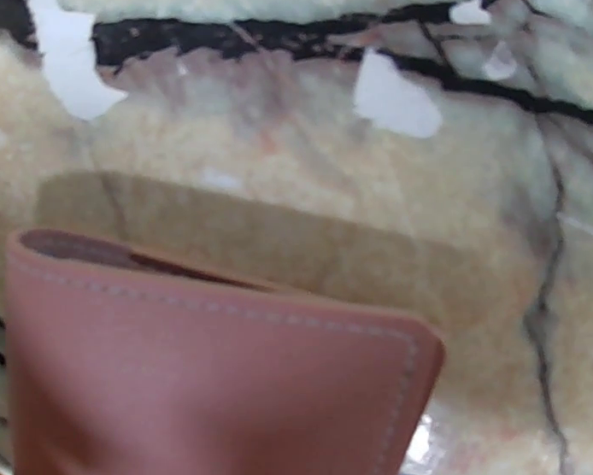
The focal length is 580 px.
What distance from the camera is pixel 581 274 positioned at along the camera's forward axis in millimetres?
92

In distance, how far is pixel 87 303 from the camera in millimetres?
86

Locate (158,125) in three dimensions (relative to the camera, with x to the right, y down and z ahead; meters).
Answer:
(-0.023, -0.019, 0.095)

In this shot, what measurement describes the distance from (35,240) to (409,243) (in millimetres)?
65

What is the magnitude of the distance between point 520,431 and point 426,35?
0.244 feet

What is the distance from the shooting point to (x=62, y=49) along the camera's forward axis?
9.3 centimetres

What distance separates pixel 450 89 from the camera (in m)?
0.09

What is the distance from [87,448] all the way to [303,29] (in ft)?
0.27

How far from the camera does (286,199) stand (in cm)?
9.5

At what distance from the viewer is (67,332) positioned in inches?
3.46

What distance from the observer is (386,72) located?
88mm

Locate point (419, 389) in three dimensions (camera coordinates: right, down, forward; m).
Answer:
(0.019, 0.023, 0.084)

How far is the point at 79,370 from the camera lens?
89mm

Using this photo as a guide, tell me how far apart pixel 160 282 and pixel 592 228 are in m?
0.07

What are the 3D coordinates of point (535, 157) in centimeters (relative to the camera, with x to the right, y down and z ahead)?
(4.0, -1.3, 8.9)

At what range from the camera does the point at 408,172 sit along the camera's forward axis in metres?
0.09

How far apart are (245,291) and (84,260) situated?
0.03 metres
